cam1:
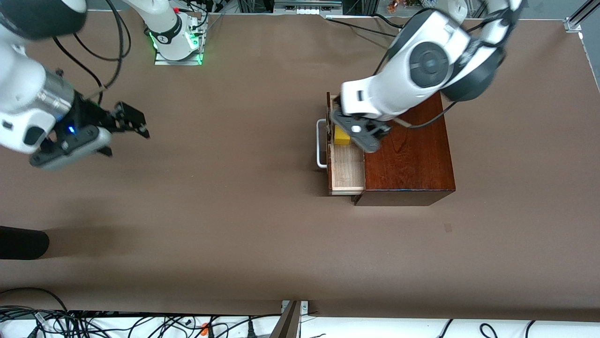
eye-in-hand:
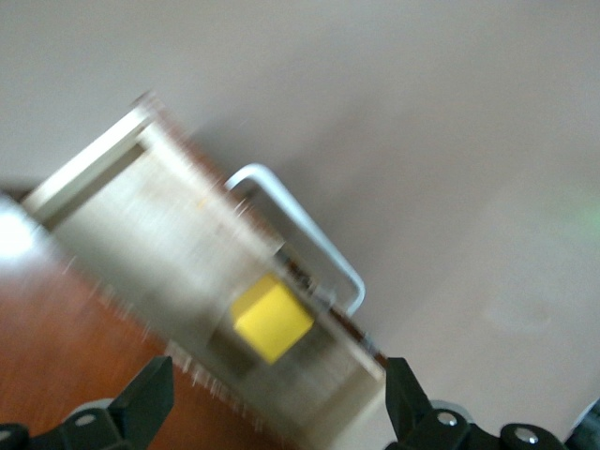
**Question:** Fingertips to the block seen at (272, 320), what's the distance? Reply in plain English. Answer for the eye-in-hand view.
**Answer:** Straight-line range from the fingertips to the block seen at (272, 320): 5.3 inches.

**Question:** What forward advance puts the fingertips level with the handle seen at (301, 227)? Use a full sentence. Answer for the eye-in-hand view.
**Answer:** The axial distance from the jaws to the handle seen at (301, 227) is 12.4 inches.

